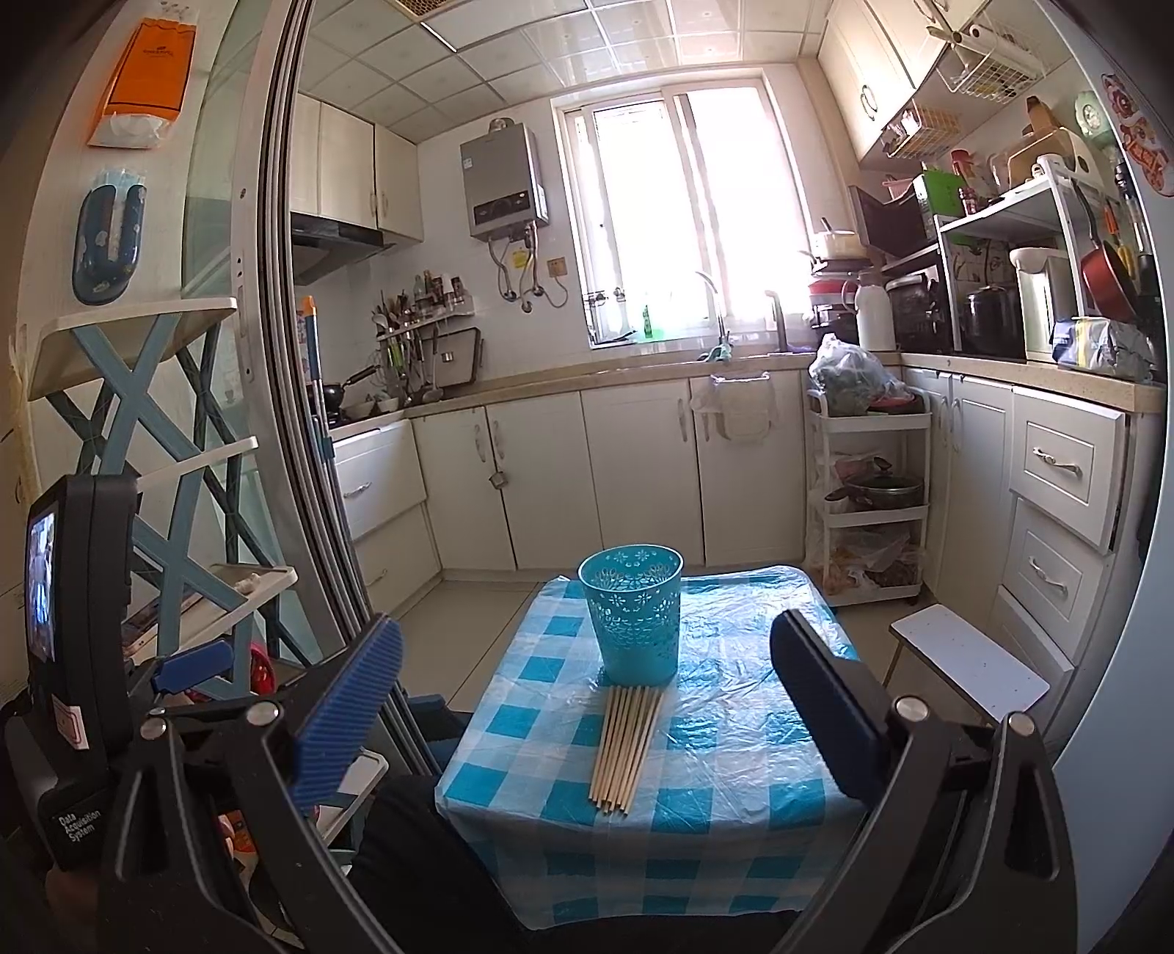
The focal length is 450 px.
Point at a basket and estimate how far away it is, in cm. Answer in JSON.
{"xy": [629, 650], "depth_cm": 53.4}
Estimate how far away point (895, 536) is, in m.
1.21
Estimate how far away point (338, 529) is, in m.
0.61
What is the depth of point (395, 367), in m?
2.09
